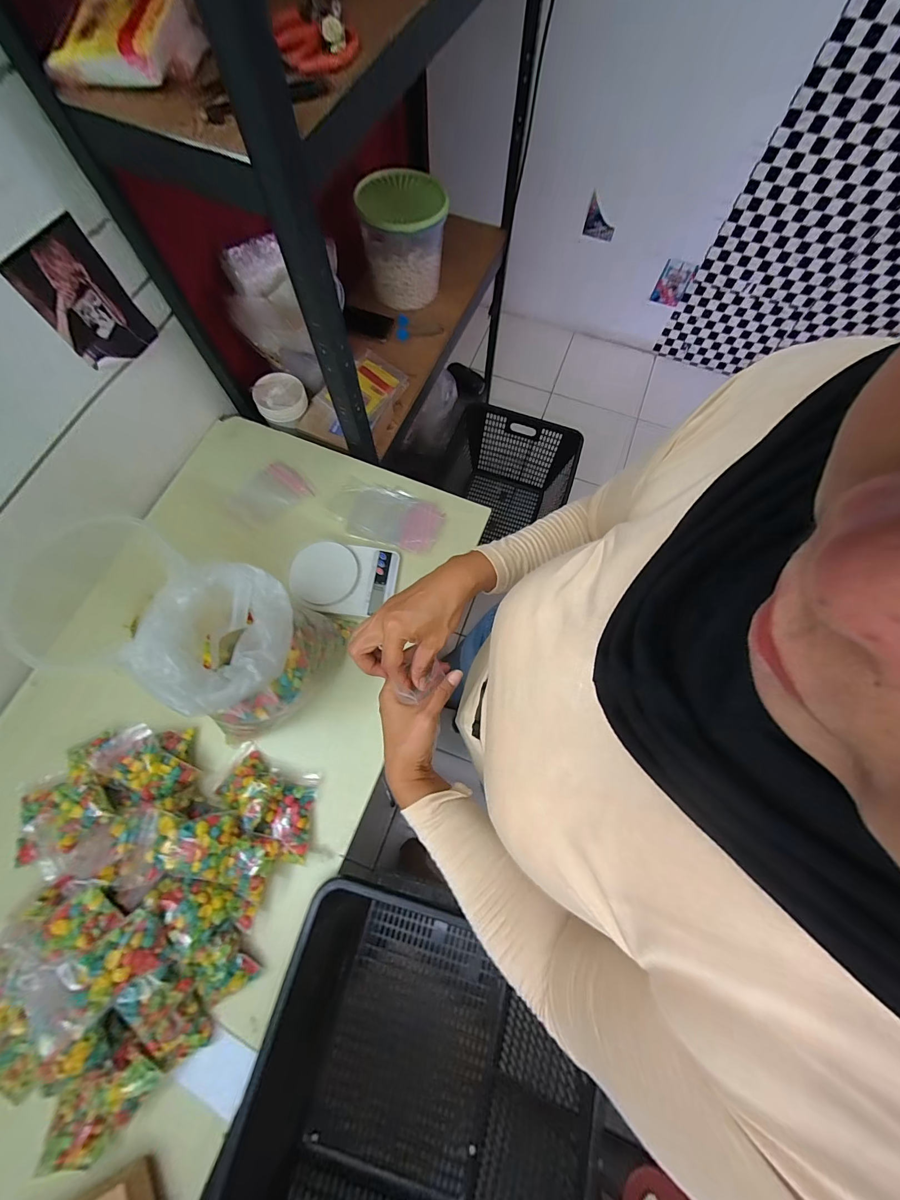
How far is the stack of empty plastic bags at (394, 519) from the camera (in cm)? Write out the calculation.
Endpoints: (331, 502), (442, 531)
Physical size: about 21.5 cm
Size in the image = sqrt((442 - 331)^2 + (531 - 502)^2) = 115 px
Focal length: about 390 px
Distance = focal length * physical size / size in the image = 390 * 21.5 / 115 = 72.9 cm
